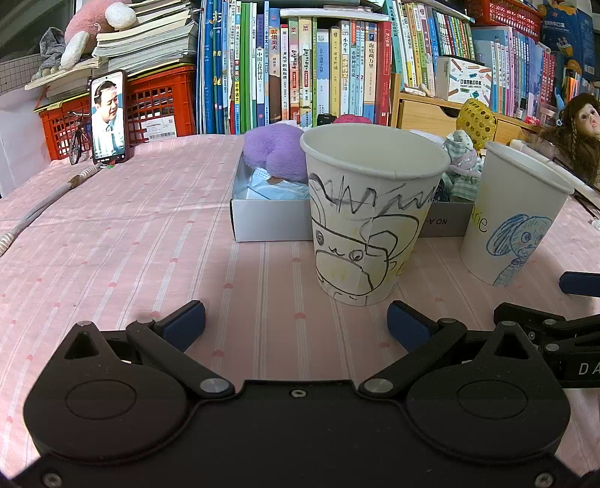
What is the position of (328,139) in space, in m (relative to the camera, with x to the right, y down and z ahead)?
(0.017, -0.053, 0.147)

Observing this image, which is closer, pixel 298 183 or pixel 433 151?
pixel 433 151

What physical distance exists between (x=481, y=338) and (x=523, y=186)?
0.359 ft

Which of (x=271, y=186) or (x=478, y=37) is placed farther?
(x=478, y=37)

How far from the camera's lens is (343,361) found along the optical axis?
0.128 meters

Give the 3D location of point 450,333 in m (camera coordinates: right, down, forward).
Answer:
(0.050, 0.032, 0.078)

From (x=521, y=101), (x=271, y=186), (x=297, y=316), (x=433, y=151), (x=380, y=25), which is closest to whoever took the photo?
(x=433, y=151)

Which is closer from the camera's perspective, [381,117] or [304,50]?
[304,50]

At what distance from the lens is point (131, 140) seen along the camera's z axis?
1.436 feet

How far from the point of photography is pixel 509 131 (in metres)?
0.463

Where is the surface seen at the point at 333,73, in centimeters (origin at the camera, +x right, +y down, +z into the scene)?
(6.7, -30.9, 46.6)

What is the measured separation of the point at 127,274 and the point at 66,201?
0.219m

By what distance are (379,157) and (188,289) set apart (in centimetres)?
14.2

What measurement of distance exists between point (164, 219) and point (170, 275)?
0.078 m

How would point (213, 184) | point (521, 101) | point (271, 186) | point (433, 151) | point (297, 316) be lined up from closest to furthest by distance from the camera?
point (433, 151)
point (297, 316)
point (271, 186)
point (213, 184)
point (521, 101)

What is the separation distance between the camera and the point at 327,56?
17.90 inches

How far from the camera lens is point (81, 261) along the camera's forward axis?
0.181 metres

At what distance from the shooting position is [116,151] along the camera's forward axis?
0.379 m

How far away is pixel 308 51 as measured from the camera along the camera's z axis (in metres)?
0.427

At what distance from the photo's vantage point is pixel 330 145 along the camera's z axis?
14.7 cm

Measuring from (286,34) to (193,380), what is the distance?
52.0 cm

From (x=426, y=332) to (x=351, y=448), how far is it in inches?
2.70

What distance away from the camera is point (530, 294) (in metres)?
0.158
